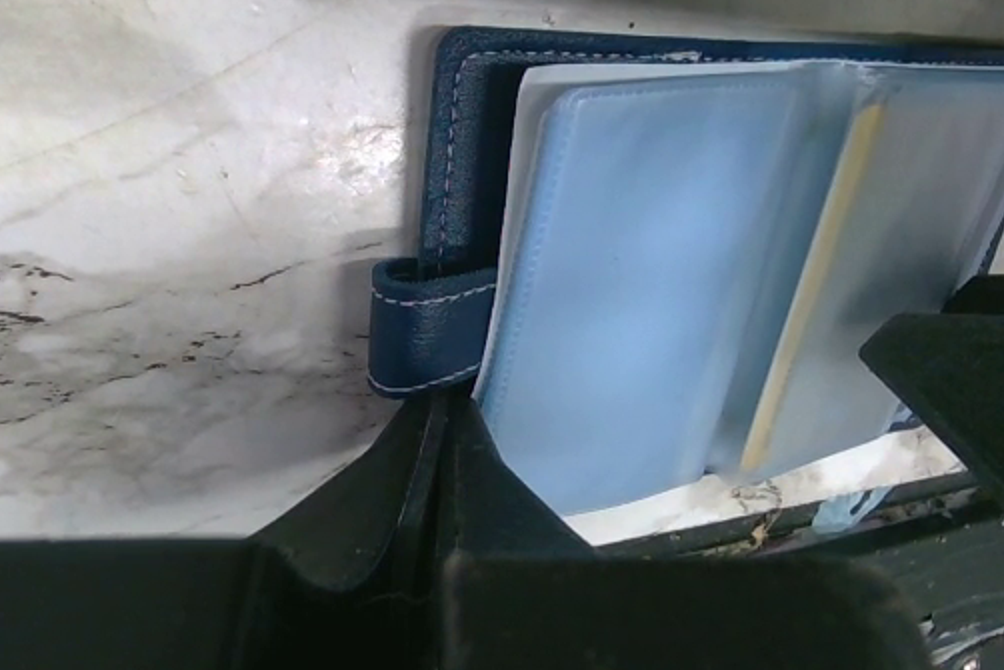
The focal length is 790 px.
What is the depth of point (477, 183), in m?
0.13
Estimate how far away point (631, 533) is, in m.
0.20
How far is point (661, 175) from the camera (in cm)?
14.1
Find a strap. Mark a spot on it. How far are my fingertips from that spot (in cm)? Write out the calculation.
Where the fingertips would meet: at (439, 416), depth ≈ 14.9 cm
Strap: at (431, 327), depth ≈ 13.2 cm
Ahead = object depth - fingertip depth = 13.2 - 14.9 = -1.7 cm
Right of the fingertips ≈ -0.1 cm
Down from the fingertips ≈ -1.7 cm
Straight-line distance = √(ahead² + right² + down²) = √((-1.7)² + (-0.1)² + (-1.7)²) = 2.4 cm
